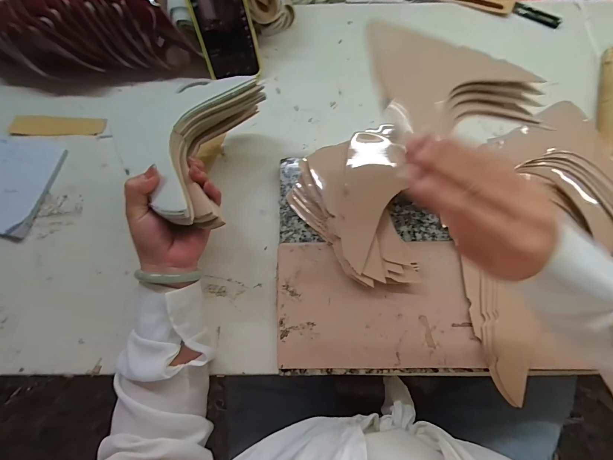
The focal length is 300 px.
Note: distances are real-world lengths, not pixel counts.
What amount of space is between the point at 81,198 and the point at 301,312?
36.1 centimetres

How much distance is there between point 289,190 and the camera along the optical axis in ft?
1.32

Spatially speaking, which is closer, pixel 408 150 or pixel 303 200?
pixel 408 150

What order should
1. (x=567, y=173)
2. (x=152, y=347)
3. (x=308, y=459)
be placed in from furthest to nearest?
(x=567, y=173), (x=152, y=347), (x=308, y=459)

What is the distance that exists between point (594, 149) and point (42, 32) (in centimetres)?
75.5

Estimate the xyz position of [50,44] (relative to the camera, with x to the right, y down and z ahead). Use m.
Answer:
(-0.353, -0.254, 0.406)

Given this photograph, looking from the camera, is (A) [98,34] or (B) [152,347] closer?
(B) [152,347]

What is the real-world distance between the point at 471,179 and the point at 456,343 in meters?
0.23

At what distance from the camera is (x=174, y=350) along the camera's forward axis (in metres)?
0.31

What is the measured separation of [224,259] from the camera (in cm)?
40.0

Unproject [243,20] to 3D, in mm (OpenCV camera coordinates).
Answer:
(-92, -306, 432)

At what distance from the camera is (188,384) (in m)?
0.32

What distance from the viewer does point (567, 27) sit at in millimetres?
503

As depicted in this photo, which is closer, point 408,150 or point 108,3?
point 408,150

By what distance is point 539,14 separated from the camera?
1.680ft

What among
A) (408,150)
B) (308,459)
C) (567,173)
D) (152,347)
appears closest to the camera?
(408,150)

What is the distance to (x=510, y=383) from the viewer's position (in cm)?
32.1

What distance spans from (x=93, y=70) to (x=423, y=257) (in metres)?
0.54

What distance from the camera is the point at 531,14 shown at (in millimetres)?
514

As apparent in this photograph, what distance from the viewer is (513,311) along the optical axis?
0.33 meters

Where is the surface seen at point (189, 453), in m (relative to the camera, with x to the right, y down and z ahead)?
(-0.121, 0.231, 0.305)

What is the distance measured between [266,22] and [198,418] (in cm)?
56.6

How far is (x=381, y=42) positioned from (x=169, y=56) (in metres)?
0.36
